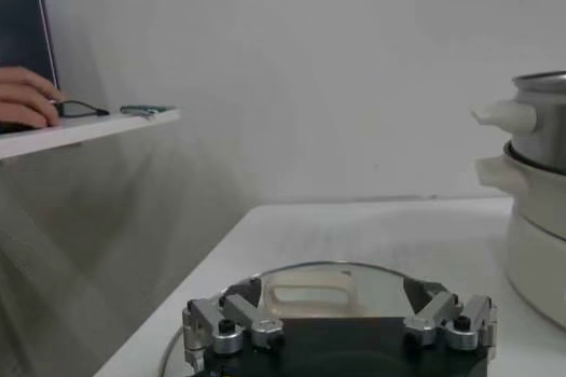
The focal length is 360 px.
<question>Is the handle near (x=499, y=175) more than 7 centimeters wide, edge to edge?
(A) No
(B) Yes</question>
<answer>A</answer>
